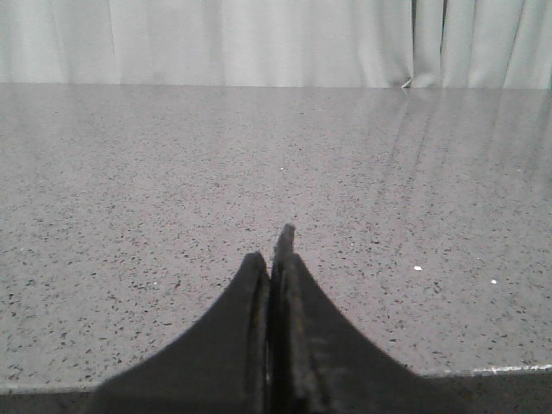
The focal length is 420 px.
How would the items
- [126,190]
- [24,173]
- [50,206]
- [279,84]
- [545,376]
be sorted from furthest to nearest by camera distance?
[279,84]
[24,173]
[126,190]
[50,206]
[545,376]

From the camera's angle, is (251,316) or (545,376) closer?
(251,316)

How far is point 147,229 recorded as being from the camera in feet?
0.994

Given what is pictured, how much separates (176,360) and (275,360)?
0.036 m

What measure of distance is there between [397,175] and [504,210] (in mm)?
96

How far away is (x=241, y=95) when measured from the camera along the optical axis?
70.1 cm

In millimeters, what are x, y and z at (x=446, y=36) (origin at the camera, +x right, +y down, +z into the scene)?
(301, -268, 756)

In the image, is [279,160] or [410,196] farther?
[279,160]

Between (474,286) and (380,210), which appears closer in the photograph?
(474,286)

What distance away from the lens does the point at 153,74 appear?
748mm

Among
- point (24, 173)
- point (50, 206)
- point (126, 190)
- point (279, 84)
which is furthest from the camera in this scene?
point (279, 84)

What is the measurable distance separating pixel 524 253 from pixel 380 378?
268 mm

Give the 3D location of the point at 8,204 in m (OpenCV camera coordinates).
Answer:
(-0.209, 0.013, 0.332)

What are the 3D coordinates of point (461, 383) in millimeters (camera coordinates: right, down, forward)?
(84, 89, 194)

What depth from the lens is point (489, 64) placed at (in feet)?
2.566

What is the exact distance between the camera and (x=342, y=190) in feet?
1.217

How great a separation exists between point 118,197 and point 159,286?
0.430 ft

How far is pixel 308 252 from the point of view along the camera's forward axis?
282 millimetres

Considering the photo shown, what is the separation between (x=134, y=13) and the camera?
2.298 feet

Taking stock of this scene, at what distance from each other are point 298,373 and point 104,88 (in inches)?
28.98

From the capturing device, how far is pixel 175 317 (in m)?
0.222

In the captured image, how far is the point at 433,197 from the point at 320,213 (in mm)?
104

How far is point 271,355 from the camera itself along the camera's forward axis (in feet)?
0.333
